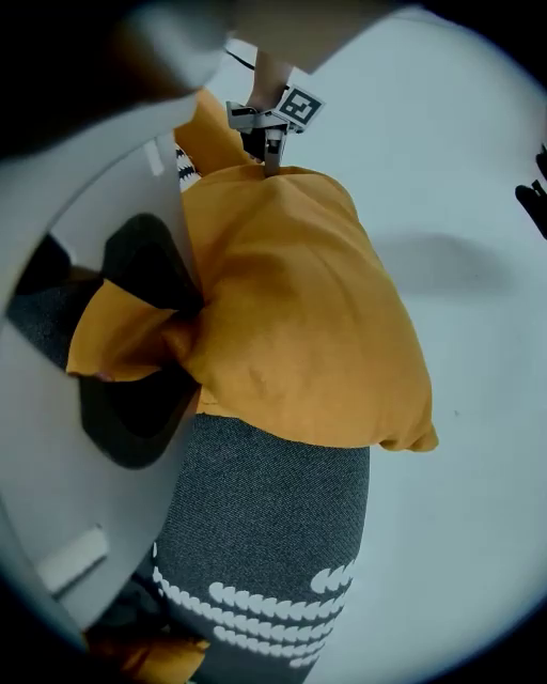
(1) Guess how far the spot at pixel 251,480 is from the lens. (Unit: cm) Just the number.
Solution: 14.2
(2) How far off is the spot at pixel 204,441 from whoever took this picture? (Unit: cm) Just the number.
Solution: 17.1
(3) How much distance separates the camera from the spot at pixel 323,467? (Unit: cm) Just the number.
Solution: 14.1
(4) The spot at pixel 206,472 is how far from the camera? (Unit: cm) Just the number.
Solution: 15.3
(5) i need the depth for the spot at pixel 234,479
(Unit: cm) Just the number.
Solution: 14.5
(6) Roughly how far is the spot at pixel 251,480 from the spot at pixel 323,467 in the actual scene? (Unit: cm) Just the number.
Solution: 7.8
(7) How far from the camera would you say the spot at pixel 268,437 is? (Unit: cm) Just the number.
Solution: 16.2
